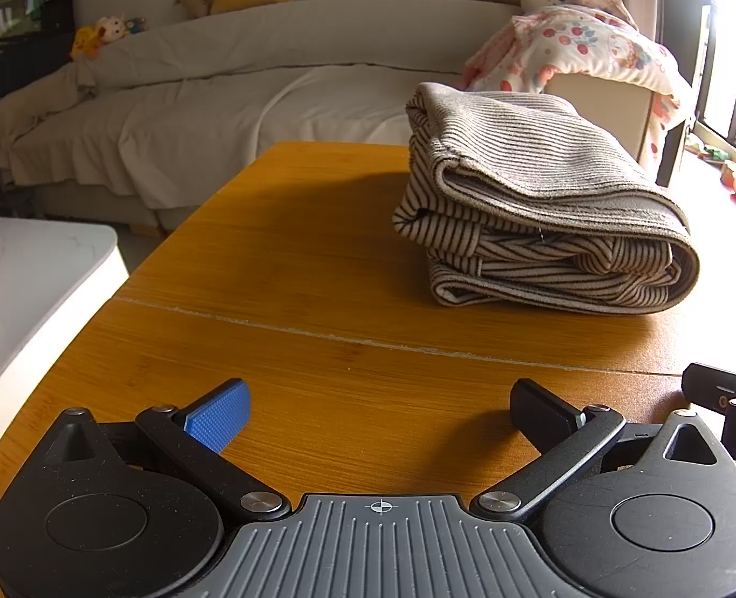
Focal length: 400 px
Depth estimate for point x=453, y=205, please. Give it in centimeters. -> 17.4
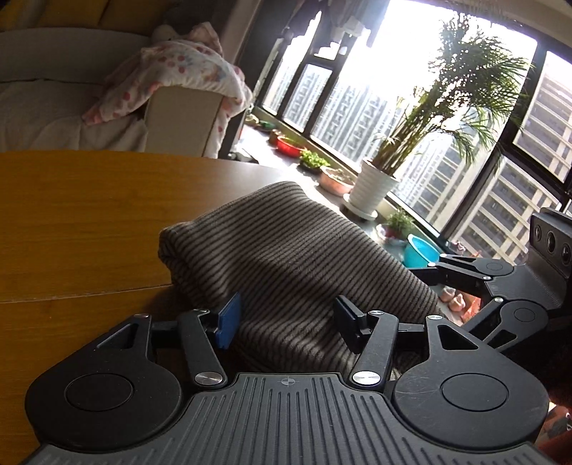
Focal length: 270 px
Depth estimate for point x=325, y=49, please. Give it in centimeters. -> 252.5
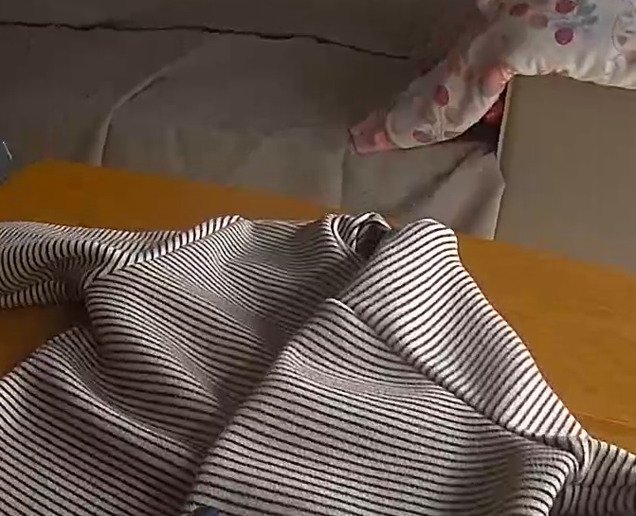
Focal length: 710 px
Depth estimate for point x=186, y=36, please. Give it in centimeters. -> 143.1
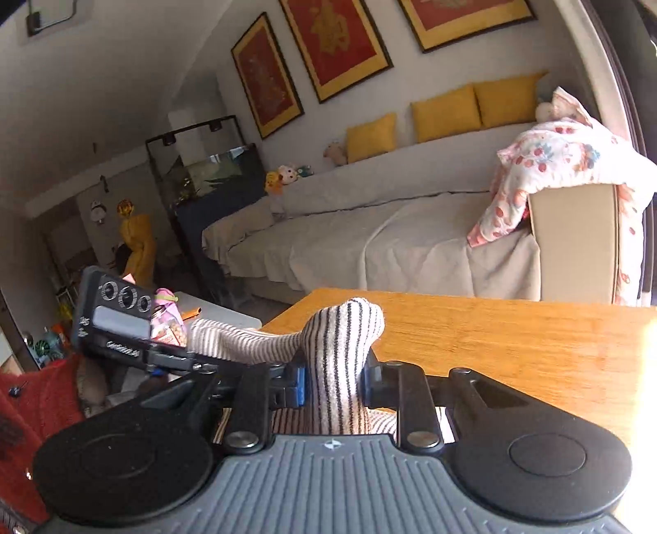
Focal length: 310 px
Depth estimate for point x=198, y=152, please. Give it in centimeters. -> 266.2
